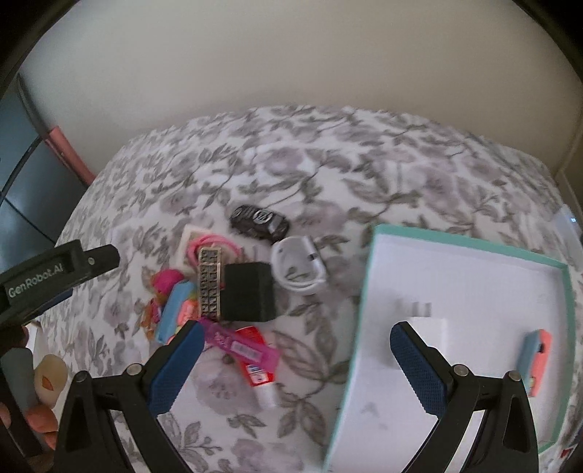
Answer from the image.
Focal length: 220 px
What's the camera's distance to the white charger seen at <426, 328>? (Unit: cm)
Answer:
14.5 cm.
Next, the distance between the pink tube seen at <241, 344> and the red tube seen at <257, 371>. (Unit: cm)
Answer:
2.7 cm.
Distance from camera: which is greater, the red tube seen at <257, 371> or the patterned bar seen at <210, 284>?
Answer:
The patterned bar.
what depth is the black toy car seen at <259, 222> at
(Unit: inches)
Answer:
8.8 in.
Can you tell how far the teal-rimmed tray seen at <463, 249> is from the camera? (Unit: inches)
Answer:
7.1 in.
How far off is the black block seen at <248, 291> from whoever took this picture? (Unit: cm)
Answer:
18.2 cm.
